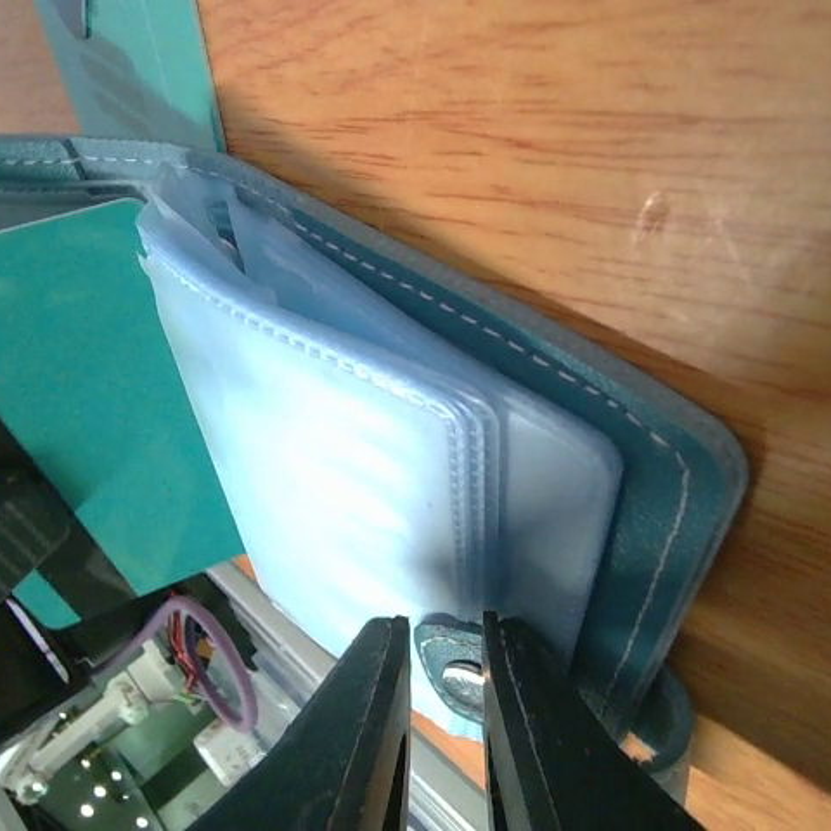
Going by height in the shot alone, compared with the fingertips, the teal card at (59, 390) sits higher.
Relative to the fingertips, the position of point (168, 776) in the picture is lower.
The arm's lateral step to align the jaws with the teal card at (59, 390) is 0.06 m left.
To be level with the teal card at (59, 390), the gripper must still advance 0.03 m.
